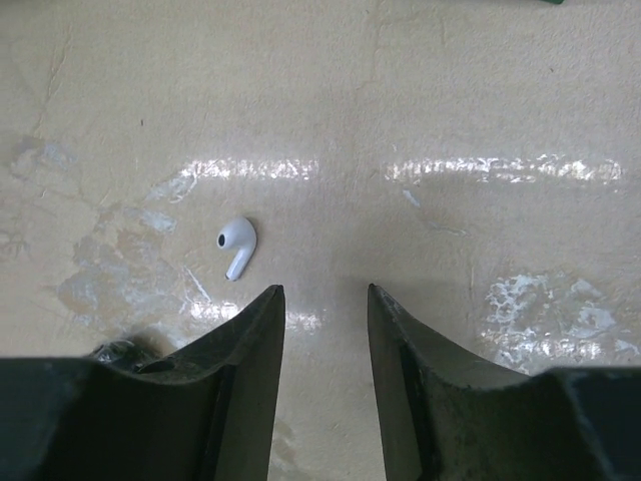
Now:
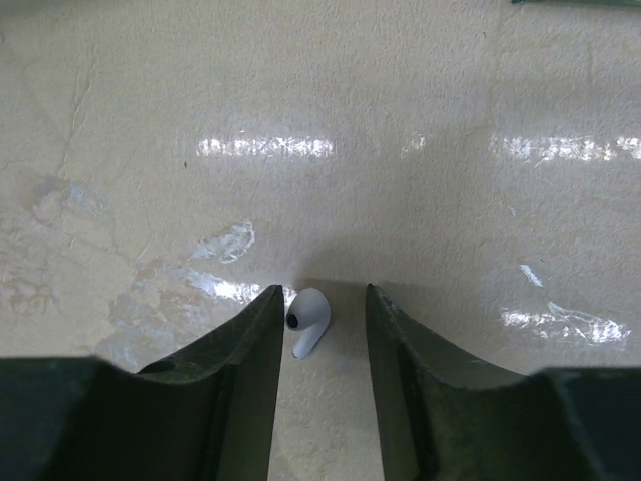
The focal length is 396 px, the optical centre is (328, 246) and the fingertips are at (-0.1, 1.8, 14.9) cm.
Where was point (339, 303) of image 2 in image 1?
[263, 230]
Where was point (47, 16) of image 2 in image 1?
[32, 3]
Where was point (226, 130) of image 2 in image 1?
[175, 91]
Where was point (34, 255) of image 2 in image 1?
[9, 206]
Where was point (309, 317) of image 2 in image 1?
[236, 238]
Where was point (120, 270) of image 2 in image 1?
[84, 215]
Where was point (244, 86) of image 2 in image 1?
[189, 56]
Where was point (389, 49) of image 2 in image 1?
[298, 24]
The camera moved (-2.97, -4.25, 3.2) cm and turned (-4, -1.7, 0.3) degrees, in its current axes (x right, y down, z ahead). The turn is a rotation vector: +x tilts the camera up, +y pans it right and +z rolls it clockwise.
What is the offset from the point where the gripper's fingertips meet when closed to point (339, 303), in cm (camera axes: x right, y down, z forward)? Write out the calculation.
Same point in image 1: (263, 230)
Lens distortion: small
Corrected for the turn = (263, 230) rotated by (4, 1.7, -0.3) degrees = (275, 203)
Parallax in y = 203 - 303 = -100 px
Pixels from centre = 203 - 246 = -43 px
Depth = (focal length * move down - pixels from centre * move ahead) / parallax = (396 * (-4.25) - (-43) * 3.2) / (-100) = (-1683 - (-137.6)) / (-100) = -1545.4 / (-100) = 15.5 cm
Right of the camera = (x - centre x) * depth / focal length = (339 - 328) * 15.5 / 396 = 0.4 cm
Down from the camera = (y - centre y) * depth / focal length = (303 - 246) * 15.5 / 396 = 2.2 cm
Offset = (right, down, depth) - fingertips = (0.4, 2.2, 15.5) - (-0.1, 1.8, 14.9) = (0.5, 0.4, 0.6) cm
Between the fingers? yes
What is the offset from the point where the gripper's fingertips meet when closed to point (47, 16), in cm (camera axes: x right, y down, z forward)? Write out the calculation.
Same point in image 1: (32, 3)
Lens distortion: small
Corrected for the turn = (32, 3) rotated by (4, 1.7, -0.3) degrees = (35, -29)
Parallax in y = -29 - 16 = -45 px
Pixels from centre = -29 - 246 = -275 px
Depth = (focal length * move down - pixels from centre * move ahead) / parallax = (396 * (-4.25) - (-275) * 3.2) / (-45) = (-1683 - (-880)) / (-45) = -803 / (-45) = 17.8 cm
Right of the camera ≈ -12.8 cm
Down from the camera ≈ -10.5 cm
Offset = (right, down, depth) - fingertips = (-12.8, -10.5, 17.8) - (-0.1, 1.8, 14.9) = (-12.7, -12.3, 2.9) cm
Between the fingers? no
